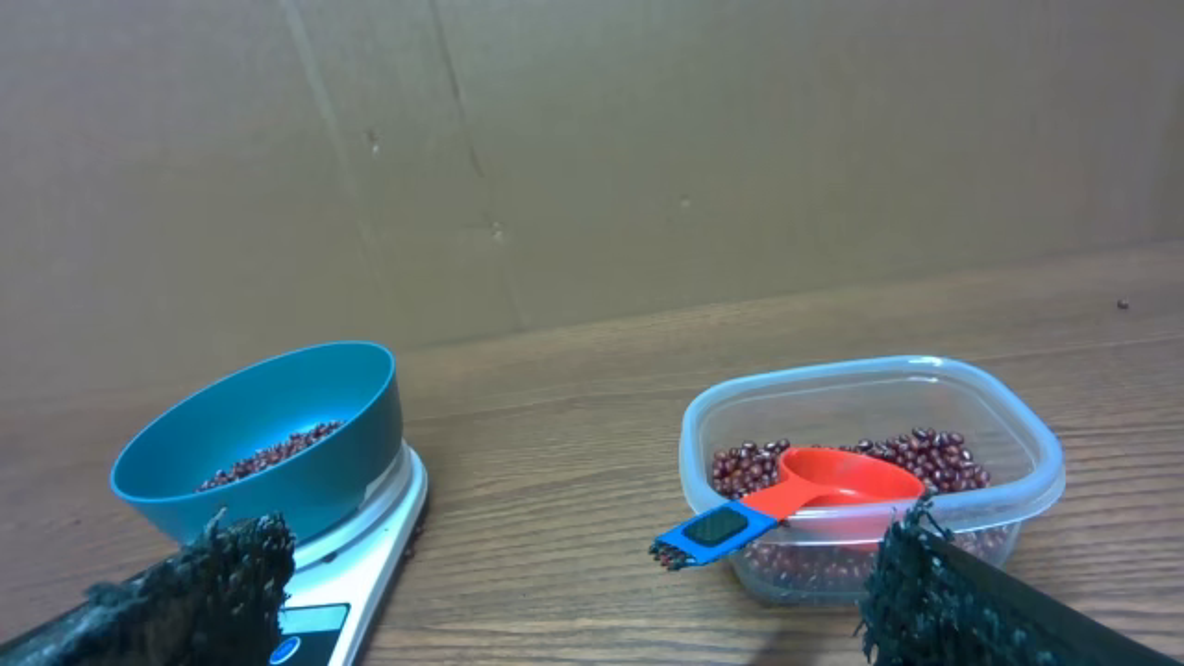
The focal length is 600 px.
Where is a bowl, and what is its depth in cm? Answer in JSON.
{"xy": [326, 382], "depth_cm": 44.5}
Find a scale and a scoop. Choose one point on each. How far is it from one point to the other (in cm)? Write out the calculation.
Scale: pixel (346, 563), depth ≈ 34.8 cm
Scoop: pixel (833, 478), depth ≈ 28.2 cm
Offset across the image ≈ 26.4 cm
Depth offset = 34.8 - 28.2 = 6.6 cm
Total distance = sqrt(offset across the image^2 + depth offset^2) = sqrt(26.4^2 + 6.6^2) = 27.2 cm
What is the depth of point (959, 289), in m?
0.542
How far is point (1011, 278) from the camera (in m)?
0.540
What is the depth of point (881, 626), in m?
0.093
